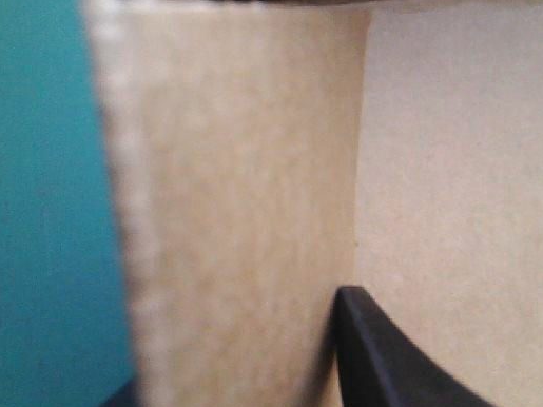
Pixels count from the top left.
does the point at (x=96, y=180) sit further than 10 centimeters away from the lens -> Yep.
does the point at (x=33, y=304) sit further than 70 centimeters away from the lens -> Nope.
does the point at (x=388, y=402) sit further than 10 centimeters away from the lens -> Nope.
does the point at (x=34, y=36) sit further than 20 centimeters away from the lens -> Yep.
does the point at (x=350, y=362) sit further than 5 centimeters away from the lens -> Yep.
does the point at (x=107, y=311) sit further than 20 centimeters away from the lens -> Yep.
